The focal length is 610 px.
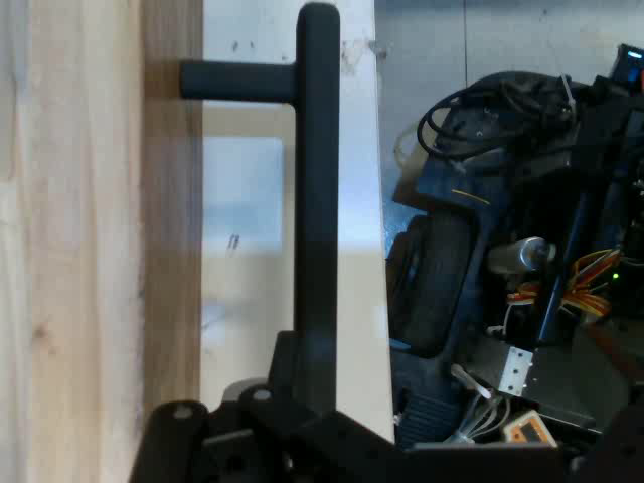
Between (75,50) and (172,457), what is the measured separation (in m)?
0.113

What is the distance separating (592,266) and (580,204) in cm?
6.0

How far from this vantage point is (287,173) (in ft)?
0.947

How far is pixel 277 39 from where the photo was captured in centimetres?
29.0

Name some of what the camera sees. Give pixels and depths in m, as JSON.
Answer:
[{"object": "handle", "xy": [318, 200], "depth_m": 0.235}]

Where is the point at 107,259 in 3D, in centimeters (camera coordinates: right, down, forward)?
(-5.9, 0.5, 16.8)

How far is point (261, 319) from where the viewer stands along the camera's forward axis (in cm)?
28.4

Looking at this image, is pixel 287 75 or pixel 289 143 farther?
pixel 289 143

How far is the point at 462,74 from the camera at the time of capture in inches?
33.49

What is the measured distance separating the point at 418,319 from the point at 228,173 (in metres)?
0.448

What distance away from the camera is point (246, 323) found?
0.931 feet

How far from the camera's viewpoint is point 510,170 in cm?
71.0

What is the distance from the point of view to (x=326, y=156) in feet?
0.772

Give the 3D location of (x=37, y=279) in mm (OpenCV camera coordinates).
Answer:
(-76, 10, 164)

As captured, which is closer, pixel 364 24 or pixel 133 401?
pixel 133 401

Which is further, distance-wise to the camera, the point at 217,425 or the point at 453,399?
the point at 453,399

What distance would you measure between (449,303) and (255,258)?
443mm

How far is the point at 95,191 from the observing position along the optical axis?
0.548ft
